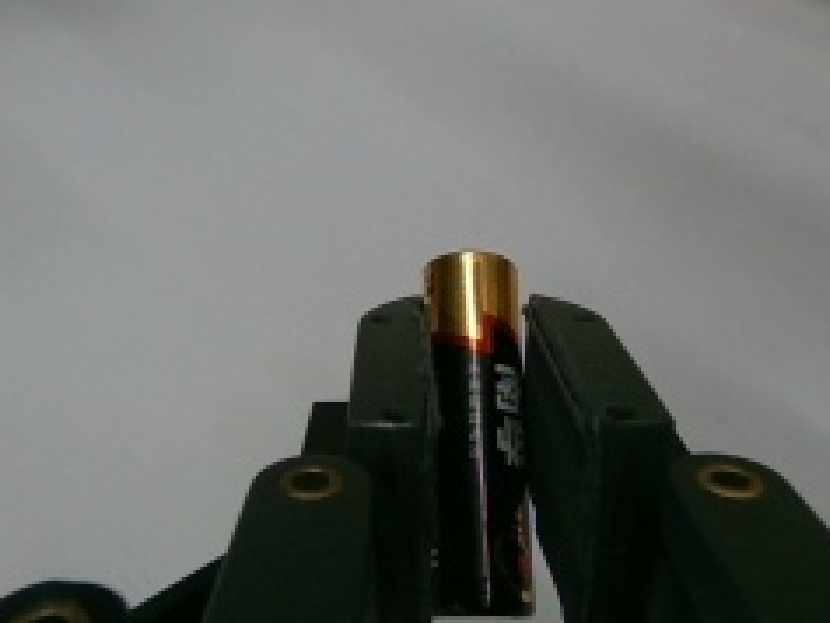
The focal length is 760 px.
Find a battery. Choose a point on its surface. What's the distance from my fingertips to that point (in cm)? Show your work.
Where the fingertips would meet: pixel (472, 358), depth ≈ 11.2 cm
Battery: pixel (471, 306), depth ≈ 10.0 cm
Ahead = object depth - fingertip depth = 10.0 - 11.2 = -1.2 cm
Right of the fingertips ≈ -0.1 cm
Down from the fingertips ≈ -0.8 cm
Distance = √(ahead² + right² + down²) = √((-1.2)² + (-0.1)² + (-0.8)²) = 1.4 cm
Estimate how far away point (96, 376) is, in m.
0.185
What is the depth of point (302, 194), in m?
0.208
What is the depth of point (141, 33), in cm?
25.0
